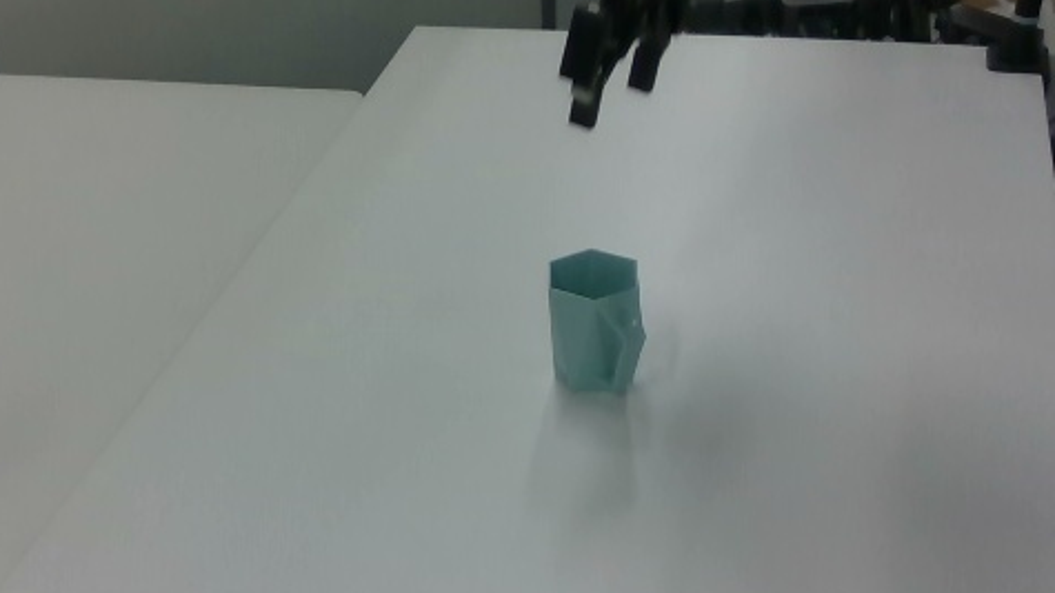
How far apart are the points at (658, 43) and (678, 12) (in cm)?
2.8
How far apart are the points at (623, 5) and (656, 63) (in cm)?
10.8
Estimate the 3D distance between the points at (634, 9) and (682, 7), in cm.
8.7
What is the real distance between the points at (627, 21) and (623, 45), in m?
0.019
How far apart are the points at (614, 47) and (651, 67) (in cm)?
9.5
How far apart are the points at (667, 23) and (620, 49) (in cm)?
7.1
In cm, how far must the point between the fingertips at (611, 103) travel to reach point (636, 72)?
4.6
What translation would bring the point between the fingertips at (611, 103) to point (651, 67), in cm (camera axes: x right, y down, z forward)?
3.5, -3.2, 1.2
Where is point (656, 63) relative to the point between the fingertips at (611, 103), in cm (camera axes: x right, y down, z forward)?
3.8, -3.4, 0.7
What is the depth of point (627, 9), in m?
1.023
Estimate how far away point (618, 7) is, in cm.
101.5
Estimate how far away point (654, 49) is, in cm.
110.7
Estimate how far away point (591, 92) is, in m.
1.048
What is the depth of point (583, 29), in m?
1.015
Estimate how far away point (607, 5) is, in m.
0.998
